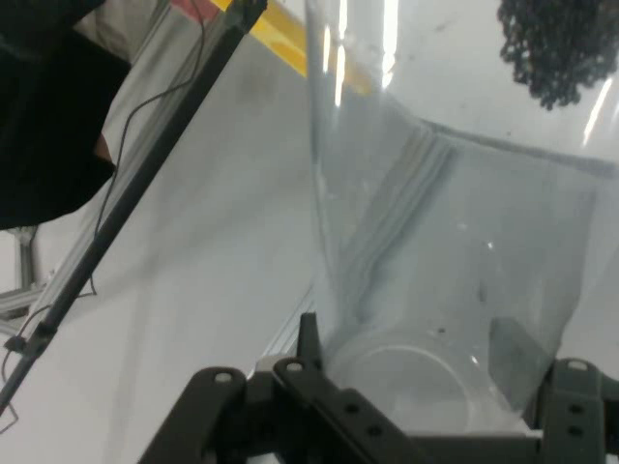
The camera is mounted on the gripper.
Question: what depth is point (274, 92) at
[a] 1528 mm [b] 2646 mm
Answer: a

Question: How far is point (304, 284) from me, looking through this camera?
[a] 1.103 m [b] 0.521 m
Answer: a

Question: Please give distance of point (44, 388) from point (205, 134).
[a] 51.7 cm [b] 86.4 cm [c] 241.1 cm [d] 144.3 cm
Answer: b

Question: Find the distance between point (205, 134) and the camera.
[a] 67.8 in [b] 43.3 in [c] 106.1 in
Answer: a

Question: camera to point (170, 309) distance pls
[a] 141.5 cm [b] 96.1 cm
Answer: a

